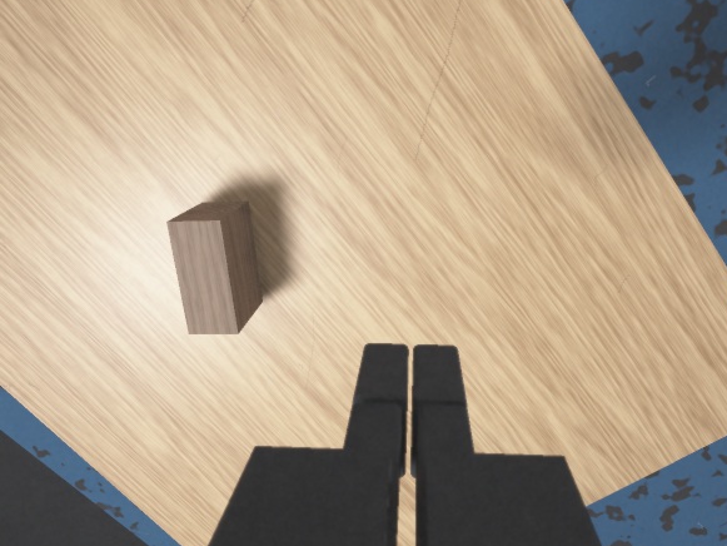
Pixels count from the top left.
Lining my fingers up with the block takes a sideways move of 3.0 inches left.
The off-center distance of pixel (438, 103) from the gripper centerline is 0.4 inches right.
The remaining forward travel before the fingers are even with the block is 3.4 inches.
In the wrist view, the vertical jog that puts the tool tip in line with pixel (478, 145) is 1.6 inches up.
